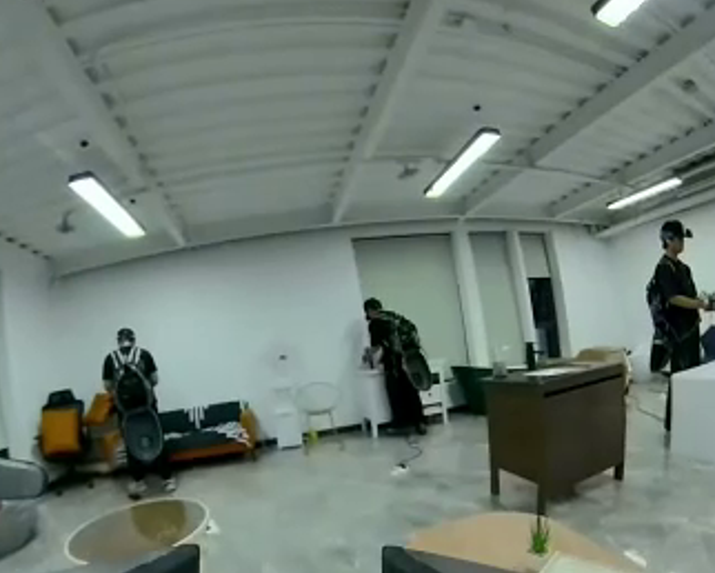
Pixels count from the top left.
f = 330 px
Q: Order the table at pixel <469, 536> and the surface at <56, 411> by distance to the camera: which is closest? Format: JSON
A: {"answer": "table at pixel <469, 536>"}
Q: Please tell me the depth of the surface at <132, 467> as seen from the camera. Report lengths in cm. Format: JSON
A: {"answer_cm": 240}
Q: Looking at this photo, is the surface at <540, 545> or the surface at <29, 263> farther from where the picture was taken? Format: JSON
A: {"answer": "surface at <29, 263>"}
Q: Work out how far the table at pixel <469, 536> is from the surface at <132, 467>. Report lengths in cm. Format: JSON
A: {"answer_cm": 313}
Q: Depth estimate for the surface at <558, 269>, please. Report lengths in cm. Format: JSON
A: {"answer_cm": 507}
